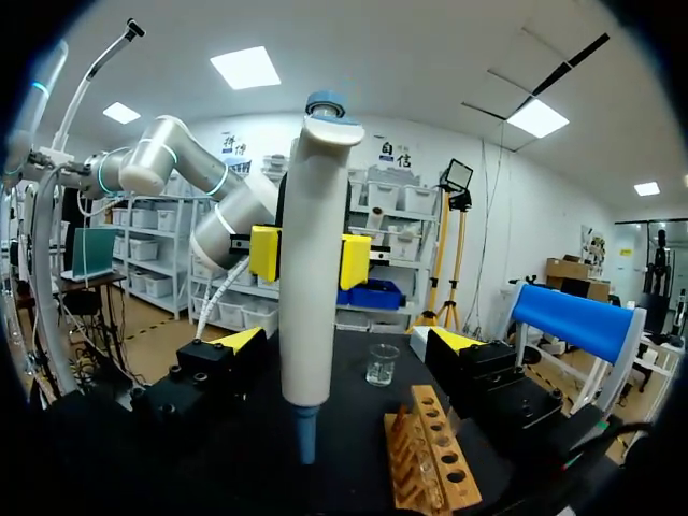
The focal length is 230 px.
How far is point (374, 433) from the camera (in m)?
0.28
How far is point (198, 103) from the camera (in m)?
1.94
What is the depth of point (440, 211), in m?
1.81
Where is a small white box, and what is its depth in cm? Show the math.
Pixel: (383, 194)
Opposite edges: (369, 194), (397, 198)
Span in the image = √((397 − 369)² + (198 − 194)²) = 28 px
Physical span ≈ 24.4 cm
Depth = focal length × physical span ÷ span in the image = 230 × 24.4 ÷ 28 = 200.4 cm
